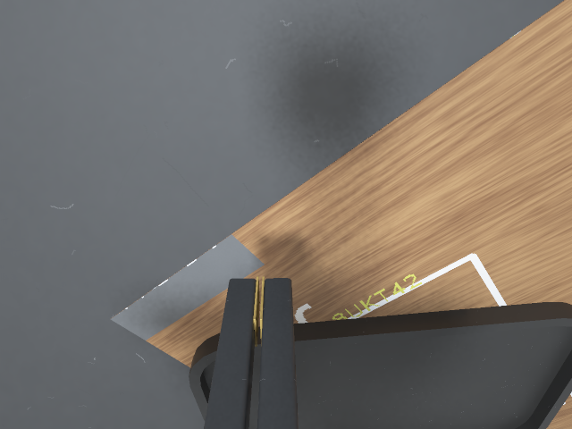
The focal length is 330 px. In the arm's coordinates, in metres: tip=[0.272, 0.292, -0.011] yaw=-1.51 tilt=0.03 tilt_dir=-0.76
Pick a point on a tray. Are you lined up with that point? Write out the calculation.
Tray: pixel (423, 369)
Where the gripper would land: (263, 214)
Gap right in the picture ≈ 0.093 m
Gap up in the picture ≈ -0.110 m
Picture right, in the arm's axes = (cos(yaw), sin(yaw)) = (cos(-1.51), sin(-1.51)) = (0.061, -0.998)
Picture up, in the arm's axes = (-sin(yaw), cos(yaw)) = (0.998, 0.061)
Move = gap right * picture right + gap up * picture up = 0.093 * (0.061, -0.998) + (-0.110) * (0.998, 0.061) = (-0.104, -0.100) m
New position = tip + move = (0.272, 0.292) + (-0.104, -0.100) = (0.168, 0.192) m
Distance to move = sqrt((-0.104)^2 + (-0.100)^2) = 0.144 m
Lined up (within 0.02 m)? 0.144 >= 0.02, so no
